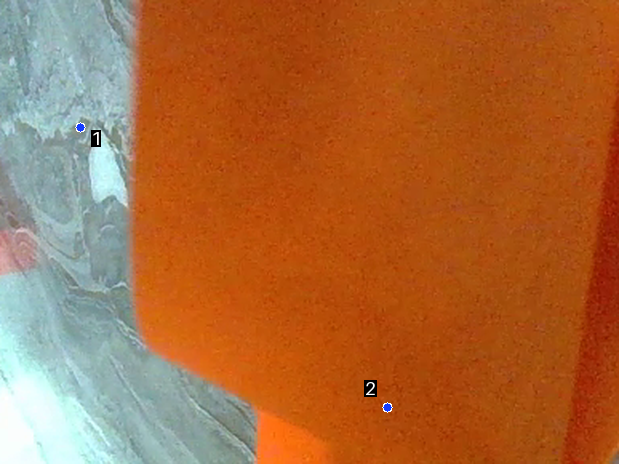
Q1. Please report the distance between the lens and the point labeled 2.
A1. 3.1 inches

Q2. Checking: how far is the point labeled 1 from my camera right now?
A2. 6.0 inches

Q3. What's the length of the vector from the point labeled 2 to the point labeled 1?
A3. 4.3 inches

